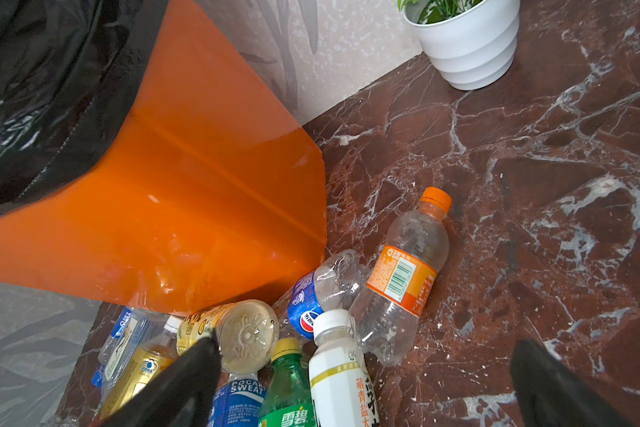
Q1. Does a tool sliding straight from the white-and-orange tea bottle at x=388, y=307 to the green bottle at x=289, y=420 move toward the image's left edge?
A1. Yes

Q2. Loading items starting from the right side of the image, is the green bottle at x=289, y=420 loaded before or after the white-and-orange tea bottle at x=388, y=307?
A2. After

